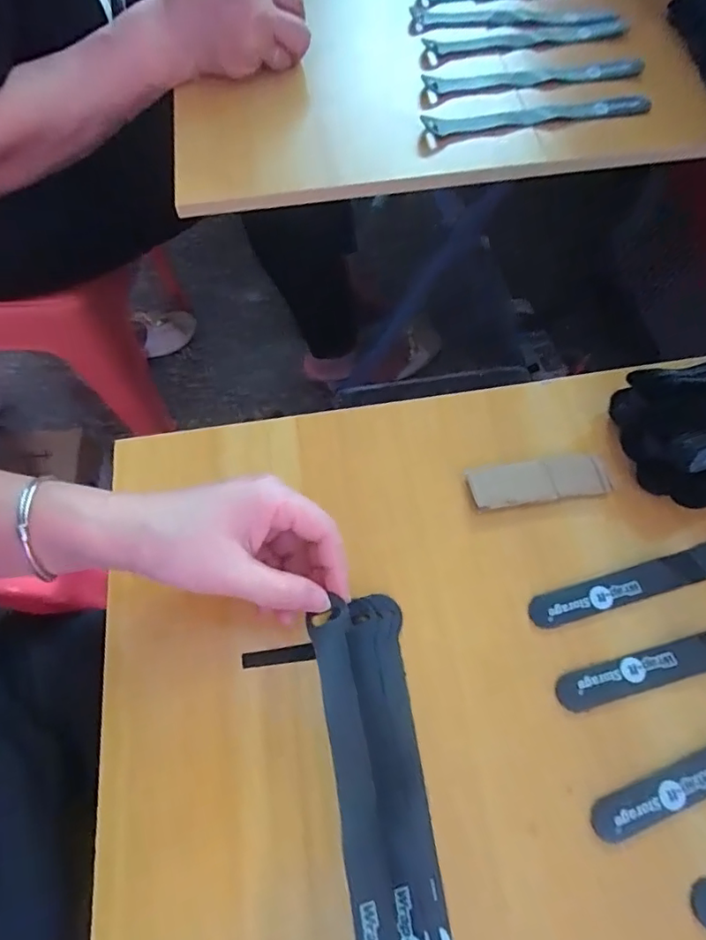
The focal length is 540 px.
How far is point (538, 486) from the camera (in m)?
0.344
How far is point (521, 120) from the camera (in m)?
0.468
